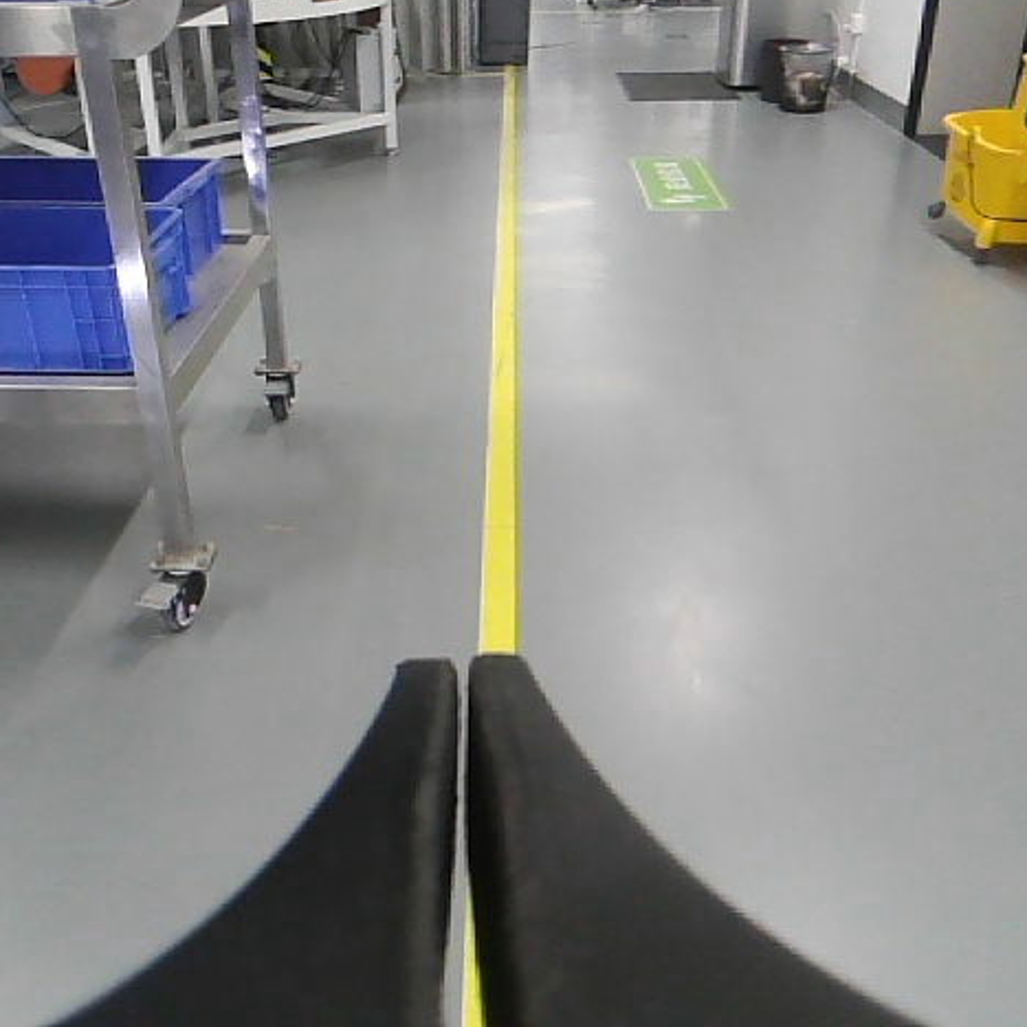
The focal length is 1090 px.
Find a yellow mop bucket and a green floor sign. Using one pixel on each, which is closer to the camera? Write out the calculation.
Yellow mop bucket: at (1017, 148), depth ≈ 306.5 cm
Green floor sign: at (678, 179), depth ≈ 403.9 cm
Comparison: 306.5 < 403.9
Closer to the camera: yellow mop bucket
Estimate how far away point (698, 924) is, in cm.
6.9
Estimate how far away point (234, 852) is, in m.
1.29
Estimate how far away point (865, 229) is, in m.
3.45
